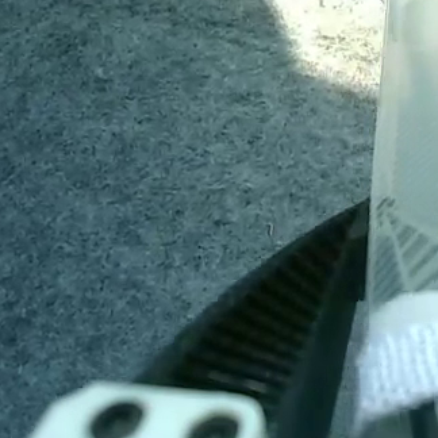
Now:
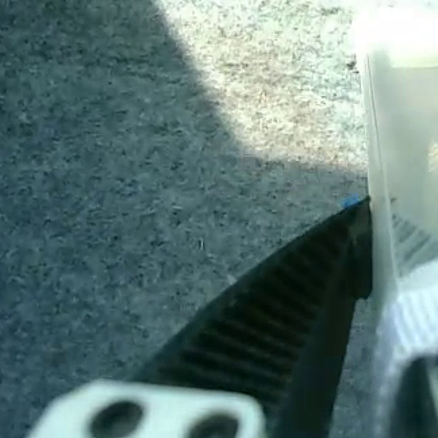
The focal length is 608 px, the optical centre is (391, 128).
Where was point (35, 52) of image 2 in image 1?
[123, 6]
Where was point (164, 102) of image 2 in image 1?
[249, 69]
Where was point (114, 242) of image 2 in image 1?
[175, 217]
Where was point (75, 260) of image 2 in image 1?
[129, 232]
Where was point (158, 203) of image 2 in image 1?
[229, 178]
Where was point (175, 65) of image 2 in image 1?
[266, 32]
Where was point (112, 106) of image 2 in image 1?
[194, 69]
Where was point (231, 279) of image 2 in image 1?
hidden
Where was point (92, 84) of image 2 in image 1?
[176, 44]
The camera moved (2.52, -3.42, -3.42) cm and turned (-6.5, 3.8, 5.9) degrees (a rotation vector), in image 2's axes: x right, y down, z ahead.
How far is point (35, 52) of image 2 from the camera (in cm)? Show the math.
In image 1: (123, 6)
Lens distortion: small
With the camera's turn undone = (123, 6) rotated by (6.5, -3.8, -5.9) degrees = (49, -41)
Parallax in y = -41 − 52 = -93 px
Pixels from centre = -41 − 128 = -169 px
Depth = (focal length × move down − pixels from centre × move ahead) / parallax = (608 × (-3.42) − (-169) × (-3.42)) / (-93) = (-2079.36 − 577.98) / (-93) = -2657.34 / (-93) = 28.6 cm
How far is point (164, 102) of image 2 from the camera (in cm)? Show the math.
In image 1: (249, 69)
Lens distortion: small
With the camera's turn undone = (249, 69) rotated by (6.5, -3.8, -5.9) degrees = (194, 14)
Parallax in y = 14 − 102 = -88 px
Pixels from centre = 14 − 128 = -114 px
Depth = (focal length × move down − pixels from centre × move ahead) / parallax = (608 × (-3.42) − (-114) × (-3.42)) / (-88) = (-2079.36 − 389.88) / (-88) = -2469.24 / (-88) = 28.1 cm
